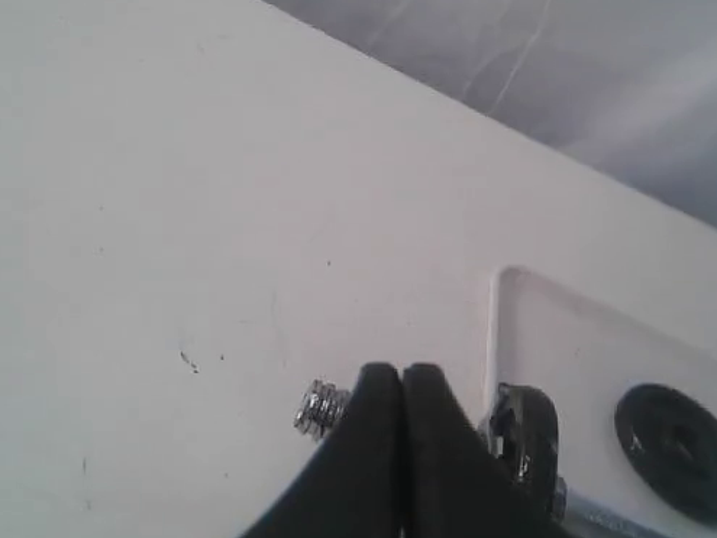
est. distance the surface at column 685, row 214 to the surface at column 313, row 342 (m):
0.54
est. distance the surface at column 659, row 323 to the surface at column 168, row 22 (m):
0.45
est. distance the surface at column 267, row 191 to the surface at column 674, row 495 (m):
0.29
camera depth of the surface at column 267, row 191 (m):
0.45
the surface at column 168, row 22 distance from lens (m):
0.57
farther from camera (the surface at column 685, row 214 vs the surface at column 659, row 323):
surface at column 685, row 214
camera depth of the surface at column 674, row 495 (m):
0.39
less depth (the surface at column 313, row 342 vs the surface at column 167, row 114):
surface at column 313, row 342
